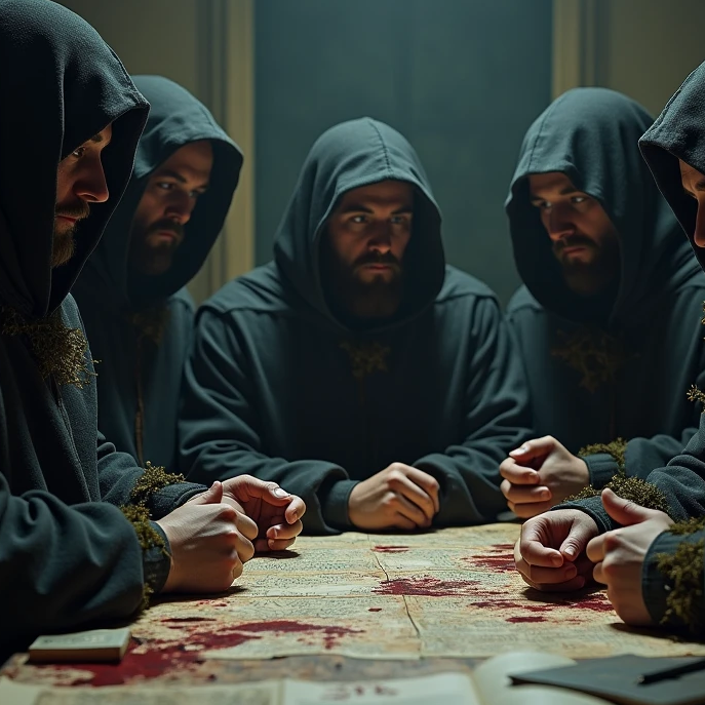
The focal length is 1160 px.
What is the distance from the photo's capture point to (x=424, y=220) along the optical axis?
4.37 m

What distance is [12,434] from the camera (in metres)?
2.34

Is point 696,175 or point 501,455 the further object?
point 501,455

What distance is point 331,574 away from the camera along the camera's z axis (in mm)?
2792

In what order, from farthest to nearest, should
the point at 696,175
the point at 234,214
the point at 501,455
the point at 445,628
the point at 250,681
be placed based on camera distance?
the point at 234,214
the point at 501,455
the point at 696,175
the point at 445,628
the point at 250,681

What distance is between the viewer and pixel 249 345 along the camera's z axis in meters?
4.13

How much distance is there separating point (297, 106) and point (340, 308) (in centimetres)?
211

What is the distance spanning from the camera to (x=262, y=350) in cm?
416

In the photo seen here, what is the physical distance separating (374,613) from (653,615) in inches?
21.4

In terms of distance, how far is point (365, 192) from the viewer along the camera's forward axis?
4.27 meters

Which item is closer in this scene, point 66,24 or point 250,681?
point 250,681

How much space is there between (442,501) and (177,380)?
3.54 feet

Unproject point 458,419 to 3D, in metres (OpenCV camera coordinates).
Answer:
(0.38, 0.24, 4.12)

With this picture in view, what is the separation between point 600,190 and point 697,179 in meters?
1.46

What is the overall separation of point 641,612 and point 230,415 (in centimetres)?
209

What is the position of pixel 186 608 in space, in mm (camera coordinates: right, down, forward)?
(-335, 515, 2343)

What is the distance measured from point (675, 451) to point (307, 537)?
1.18 metres

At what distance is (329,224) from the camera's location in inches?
170

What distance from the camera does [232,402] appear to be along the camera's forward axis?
403cm

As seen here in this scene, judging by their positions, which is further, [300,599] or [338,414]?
[338,414]

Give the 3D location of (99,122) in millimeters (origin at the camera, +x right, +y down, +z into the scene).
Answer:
(-543, -492, 2528)

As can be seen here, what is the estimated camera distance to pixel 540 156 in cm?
420

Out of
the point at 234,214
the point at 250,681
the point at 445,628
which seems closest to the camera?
the point at 250,681
